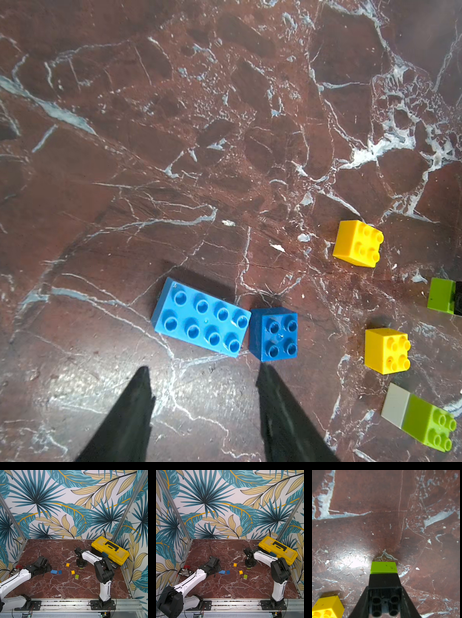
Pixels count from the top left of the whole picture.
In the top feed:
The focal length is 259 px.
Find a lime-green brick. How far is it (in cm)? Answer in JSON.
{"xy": [428, 423], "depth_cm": 22.4}
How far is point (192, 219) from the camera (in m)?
0.193
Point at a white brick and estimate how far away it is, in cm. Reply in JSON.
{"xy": [395, 404], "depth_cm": 25.0}
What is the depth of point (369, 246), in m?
0.228
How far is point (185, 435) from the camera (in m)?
0.189
